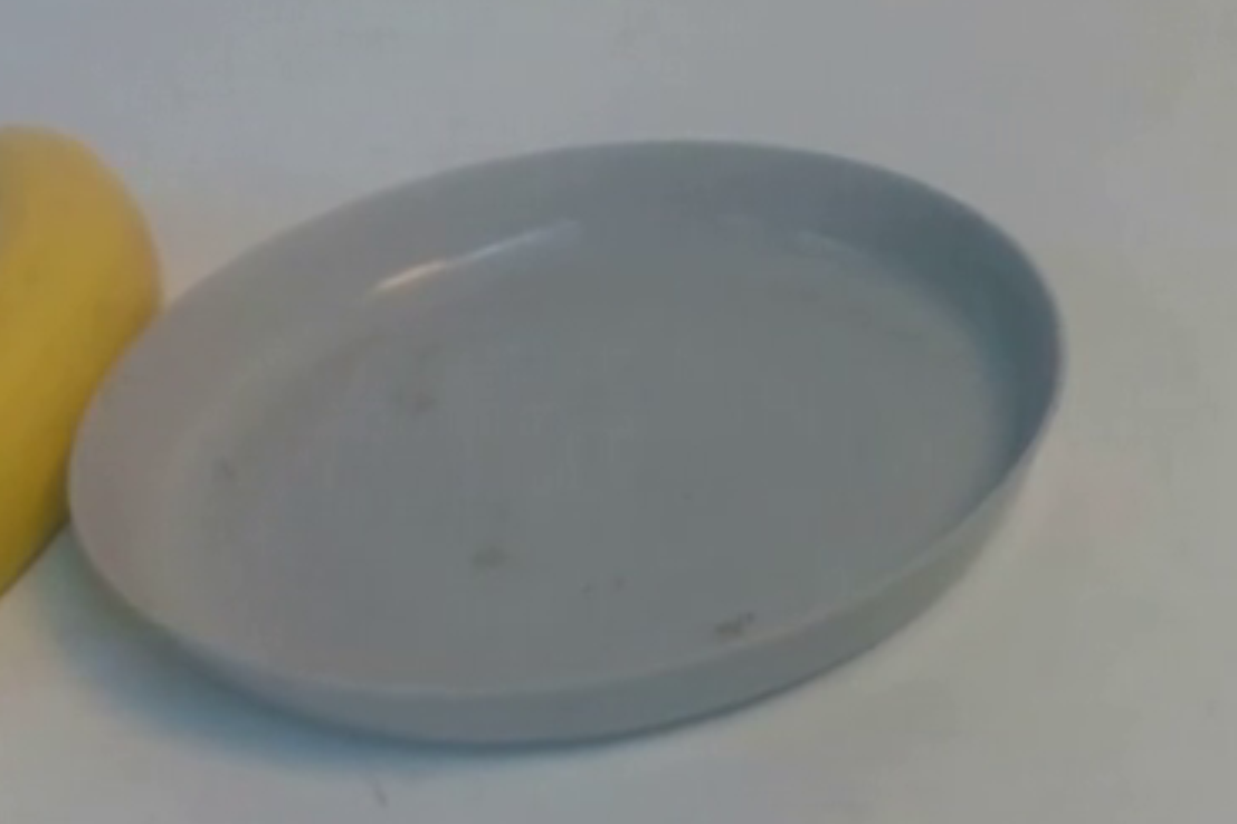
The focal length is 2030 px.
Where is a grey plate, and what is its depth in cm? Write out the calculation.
Location: (588, 440)
Edges: (83, 542), (1056, 347)
Size in the image = sqrt((1056 - 83)^2 + (542 - 347)^2) = 992 px
True size: about 18.9 cm
Distance from the camera = focal length * true size / size in the image = 2030 * 18.9 / 992 = 38.7 cm
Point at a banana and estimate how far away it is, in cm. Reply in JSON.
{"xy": [38, 232], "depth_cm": 43.4}
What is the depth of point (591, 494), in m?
0.401
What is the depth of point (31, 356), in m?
0.408
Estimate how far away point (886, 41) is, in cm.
55.3
